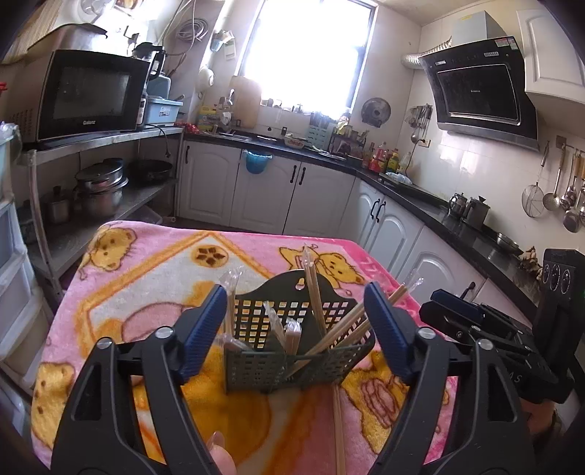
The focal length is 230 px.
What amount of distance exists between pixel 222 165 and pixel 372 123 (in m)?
1.419

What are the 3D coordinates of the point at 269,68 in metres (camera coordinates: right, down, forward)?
(-0.207, -1.532, 1.684)

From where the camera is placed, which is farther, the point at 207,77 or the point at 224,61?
the point at 224,61

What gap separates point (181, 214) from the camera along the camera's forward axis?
5.113 feet

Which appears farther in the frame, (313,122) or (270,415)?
(313,122)

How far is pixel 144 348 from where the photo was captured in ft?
0.207

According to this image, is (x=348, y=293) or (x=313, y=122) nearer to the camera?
(x=348, y=293)

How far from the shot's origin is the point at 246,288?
0.433m

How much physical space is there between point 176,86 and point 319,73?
51.03 inches

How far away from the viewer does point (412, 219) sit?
90.1cm

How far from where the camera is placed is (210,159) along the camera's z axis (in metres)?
1.401

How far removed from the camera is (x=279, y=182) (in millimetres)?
1514

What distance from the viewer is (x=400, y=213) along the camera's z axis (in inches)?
39.26

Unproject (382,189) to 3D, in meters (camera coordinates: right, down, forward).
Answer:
(0.494, -0.237, 1.146)

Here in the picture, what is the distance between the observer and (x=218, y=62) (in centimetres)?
149.7

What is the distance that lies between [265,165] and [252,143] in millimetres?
172

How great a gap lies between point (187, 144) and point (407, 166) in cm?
169.0

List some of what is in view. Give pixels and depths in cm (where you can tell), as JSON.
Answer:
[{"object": "grey perforated utensil basket", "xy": [256, 365], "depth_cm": 21.1}, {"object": "microwave", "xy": [88, 95]}, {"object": "black counter", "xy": [431, 197], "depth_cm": 112.8}, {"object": "pink bear-print blanket", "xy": [146, 285], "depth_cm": 35.3}]
